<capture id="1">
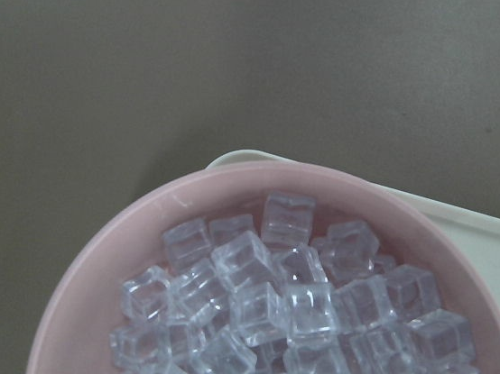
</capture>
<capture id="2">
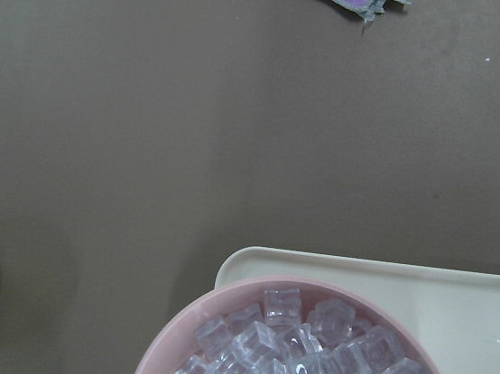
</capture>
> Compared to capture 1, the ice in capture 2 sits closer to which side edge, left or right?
left
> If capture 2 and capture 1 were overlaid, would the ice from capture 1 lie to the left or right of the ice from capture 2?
right
